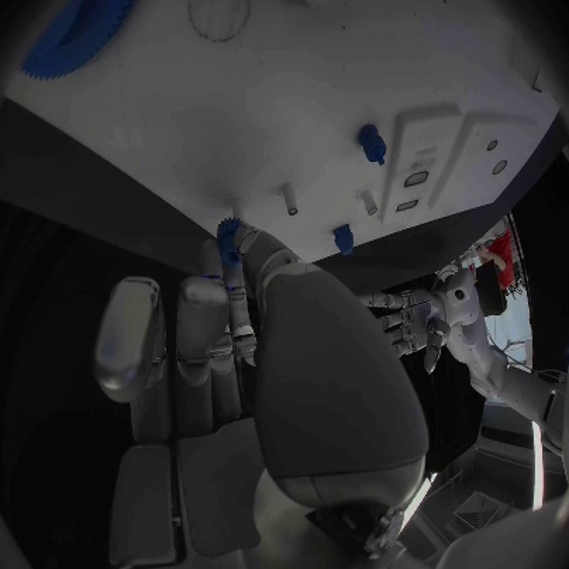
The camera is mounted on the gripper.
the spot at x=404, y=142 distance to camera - 10 cm
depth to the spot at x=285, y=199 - 14 cm
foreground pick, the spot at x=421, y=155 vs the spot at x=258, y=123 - the spot at x=258, y=123
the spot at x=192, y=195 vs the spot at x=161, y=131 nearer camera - the spot at x=161, y=131
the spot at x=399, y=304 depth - 28 cm
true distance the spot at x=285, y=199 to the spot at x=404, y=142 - 9 cm
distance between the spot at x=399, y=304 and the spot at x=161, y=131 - 33 cm
